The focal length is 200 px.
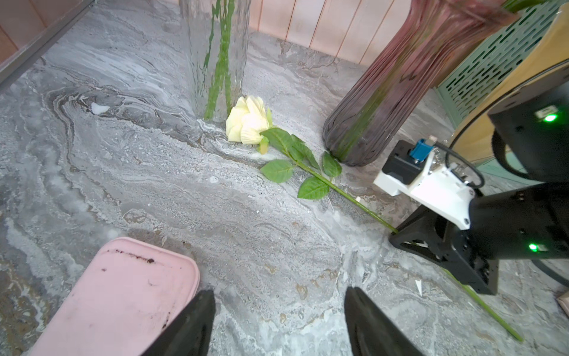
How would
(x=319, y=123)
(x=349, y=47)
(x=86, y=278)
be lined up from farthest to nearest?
(x=349, y=47)
(x=319, y=123)
(x=86, y=278)

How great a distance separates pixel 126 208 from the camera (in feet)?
0.71

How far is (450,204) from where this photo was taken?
0.633 ft

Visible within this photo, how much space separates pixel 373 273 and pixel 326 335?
9.4 cm

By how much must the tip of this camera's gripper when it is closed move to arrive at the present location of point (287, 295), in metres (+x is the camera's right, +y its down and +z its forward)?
(0.008, 0.066, 0.122)

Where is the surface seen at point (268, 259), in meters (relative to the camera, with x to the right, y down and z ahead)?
(-0.013, 0.083, 0.230)

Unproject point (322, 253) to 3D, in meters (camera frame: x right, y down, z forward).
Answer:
(0.054, 0.084, 0.250)

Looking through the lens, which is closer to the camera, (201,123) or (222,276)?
(222,276)

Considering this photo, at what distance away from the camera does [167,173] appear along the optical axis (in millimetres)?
247

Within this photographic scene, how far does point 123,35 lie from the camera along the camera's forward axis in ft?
1.12

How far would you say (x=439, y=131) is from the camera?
0.45m

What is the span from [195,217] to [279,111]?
0.709ft

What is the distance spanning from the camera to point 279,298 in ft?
0.70

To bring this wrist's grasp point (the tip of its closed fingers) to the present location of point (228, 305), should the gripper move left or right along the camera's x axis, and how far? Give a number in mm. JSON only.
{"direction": "left", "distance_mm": 52}

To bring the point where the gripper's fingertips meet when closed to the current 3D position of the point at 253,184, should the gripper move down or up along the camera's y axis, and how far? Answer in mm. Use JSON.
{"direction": "up", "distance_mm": 46}

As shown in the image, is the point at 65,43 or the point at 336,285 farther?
the point at 65,43

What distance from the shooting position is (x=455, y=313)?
0.850ft

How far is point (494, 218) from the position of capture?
6.85 inches

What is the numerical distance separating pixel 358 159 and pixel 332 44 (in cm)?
34.7

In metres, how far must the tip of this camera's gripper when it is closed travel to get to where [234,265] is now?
0.14

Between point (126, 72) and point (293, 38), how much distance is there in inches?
14.53

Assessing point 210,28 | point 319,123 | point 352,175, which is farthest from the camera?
point 319,123

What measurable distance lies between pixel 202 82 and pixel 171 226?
166 mm

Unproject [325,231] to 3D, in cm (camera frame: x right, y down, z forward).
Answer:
(6.1, 6.2, 26.5)

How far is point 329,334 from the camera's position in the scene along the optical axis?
0.21m

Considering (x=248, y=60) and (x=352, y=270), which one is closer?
(x=352, y=270)

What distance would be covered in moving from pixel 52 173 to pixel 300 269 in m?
0.29
